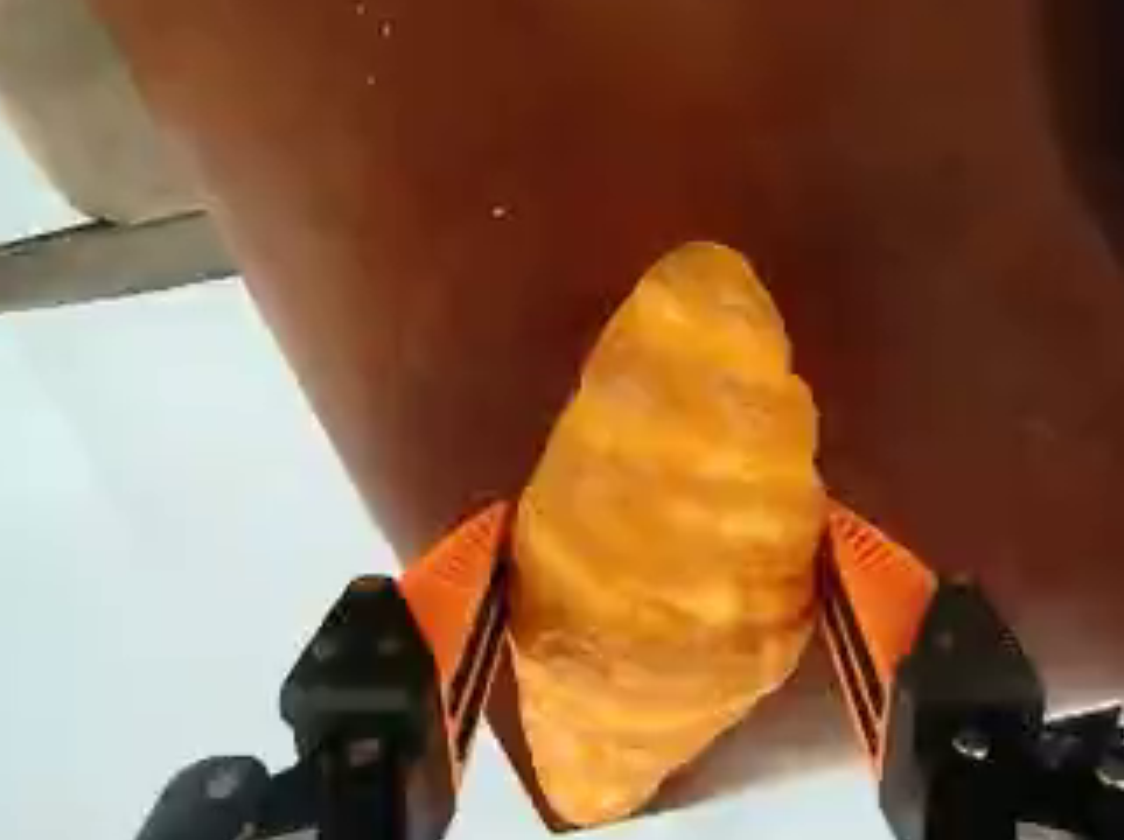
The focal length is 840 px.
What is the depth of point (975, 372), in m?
0.224
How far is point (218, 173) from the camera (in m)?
0.221
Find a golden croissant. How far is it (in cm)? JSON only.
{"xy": [674, 505], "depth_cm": 15.9}
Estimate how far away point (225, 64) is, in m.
0.211
